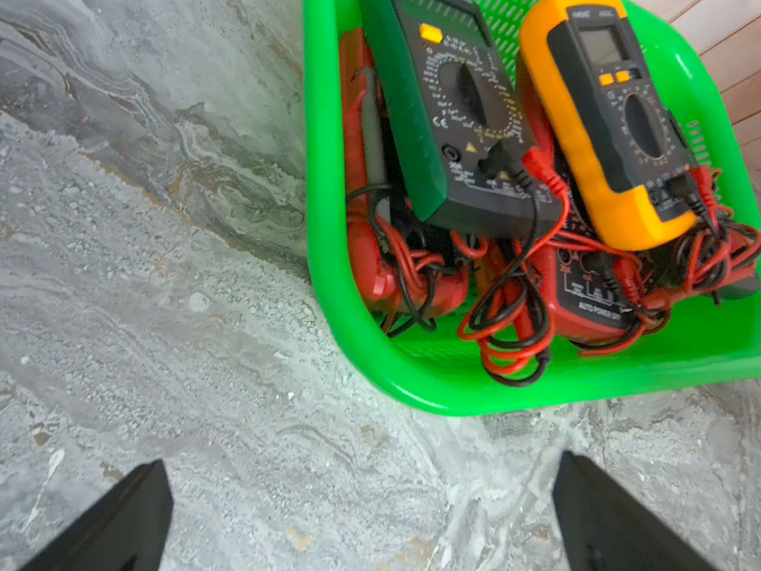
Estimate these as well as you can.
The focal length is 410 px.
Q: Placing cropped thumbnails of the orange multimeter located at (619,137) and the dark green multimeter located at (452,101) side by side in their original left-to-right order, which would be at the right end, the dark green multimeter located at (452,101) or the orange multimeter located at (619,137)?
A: the orange multimeter
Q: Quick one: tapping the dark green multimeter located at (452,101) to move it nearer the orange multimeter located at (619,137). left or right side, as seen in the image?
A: left
